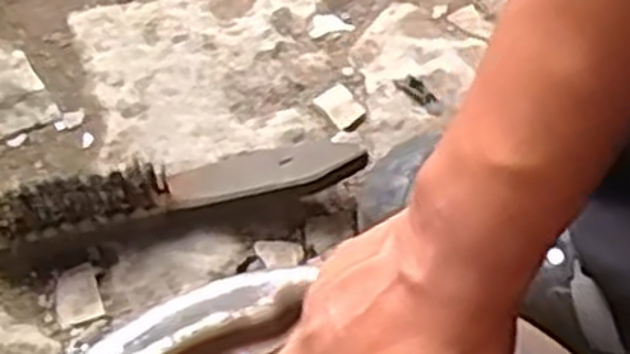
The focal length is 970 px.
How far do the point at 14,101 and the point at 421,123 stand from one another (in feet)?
0.868

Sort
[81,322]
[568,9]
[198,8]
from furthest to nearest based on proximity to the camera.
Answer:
[198,8]
[81,322]
[568,9]

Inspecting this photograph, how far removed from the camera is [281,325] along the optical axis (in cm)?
45.3

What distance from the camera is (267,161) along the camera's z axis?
22.70 inches

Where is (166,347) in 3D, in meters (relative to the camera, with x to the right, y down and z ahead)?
(-0.068, 0.078, 0.438)

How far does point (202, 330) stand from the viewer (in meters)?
0.444

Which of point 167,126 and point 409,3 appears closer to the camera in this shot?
point 167,126

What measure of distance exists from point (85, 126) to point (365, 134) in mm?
183

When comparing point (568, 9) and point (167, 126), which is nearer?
point (568, 9)

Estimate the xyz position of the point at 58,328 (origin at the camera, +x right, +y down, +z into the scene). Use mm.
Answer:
(-150, 88, 551)

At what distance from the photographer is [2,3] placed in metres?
0.685

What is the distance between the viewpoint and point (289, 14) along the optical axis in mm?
675

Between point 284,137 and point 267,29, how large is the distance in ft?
0.288

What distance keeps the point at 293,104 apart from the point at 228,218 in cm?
10.2

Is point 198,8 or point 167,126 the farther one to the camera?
point 198,8

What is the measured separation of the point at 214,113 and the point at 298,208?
3.39 inches

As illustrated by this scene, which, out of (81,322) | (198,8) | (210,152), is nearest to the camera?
(81,322)

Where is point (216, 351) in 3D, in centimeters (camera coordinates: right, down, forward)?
(-4.6, 8.1, 44.5)

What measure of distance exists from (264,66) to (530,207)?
1.124 ft

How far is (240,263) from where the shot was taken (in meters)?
0.567

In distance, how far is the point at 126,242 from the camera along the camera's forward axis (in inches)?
22.49

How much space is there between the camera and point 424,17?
2.242ft

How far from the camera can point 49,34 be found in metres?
0.669
